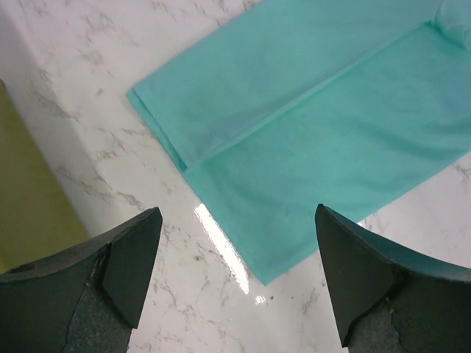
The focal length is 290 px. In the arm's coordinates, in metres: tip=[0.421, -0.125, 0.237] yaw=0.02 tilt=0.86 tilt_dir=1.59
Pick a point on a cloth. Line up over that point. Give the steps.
Cloth: at (311, 103)
Spot straight below the gripper: (239, 188)
Error right in the image ≈ 0.094 m
Error up in the image ≈ 0.110 m
Image right, in the arm's axes = (cos(yaw), sin(yaw)) = (cos(0.02), sin(0.02)) = (1.000, 0.020)
Image up, in the arm's axes = (-sin(yaw), cos(yaw)) = (-0.020, 1.000)
Move = error right · image right + error up · image up = 0.094 · (1.000, 0.020) + 0.110 · (-0.020, 1.000) = (0.092, 0.112) m
Target = tip + move = (0.421, -0.125) + (0.092, 0.112) = (0.513, -0.013) m
Distance to move = √(0.092² + 0.112²) = 0.145 m
Already lined up (within 0.02 m)? 0.145 ≥ 0.02, so no
